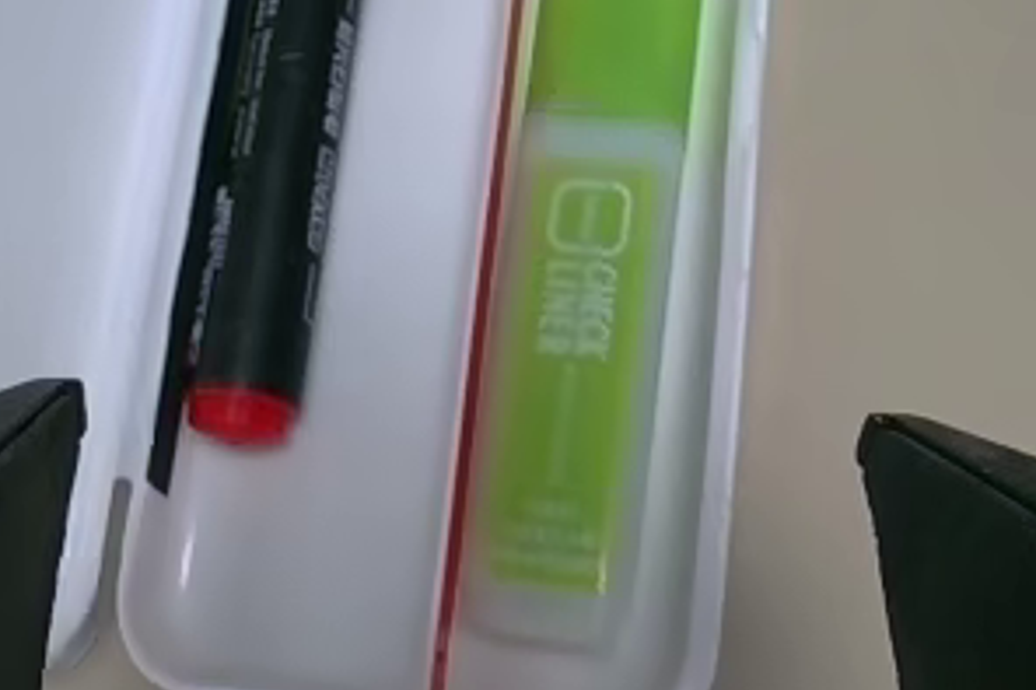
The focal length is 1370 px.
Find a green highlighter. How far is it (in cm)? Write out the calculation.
Pixel: (568, 404)
Opposite edges: (502, 273), (665, 293)
Span in the image = √((665 - 502)² + (293 - 273)²) = 164 px
Real span ≈ 2.5 cm
Distance = focal length × real span / span in the image = 1370 × 2.5 / 164 = 20.9 cm
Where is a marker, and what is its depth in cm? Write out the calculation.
Pixel: (288, 110)
Opposite edges: (238, 82), (345, 99)
Span in the image = √((345 - 238)² + (99 - 82)²) = 108 px
Real span ≈ 1.7 cm
Distance = focal length × real span / span in the image = 1370 × 1.7 / 108 = 21.6 cm
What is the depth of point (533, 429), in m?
0.202
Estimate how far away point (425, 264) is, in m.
0.218
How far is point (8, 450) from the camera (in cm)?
10.4
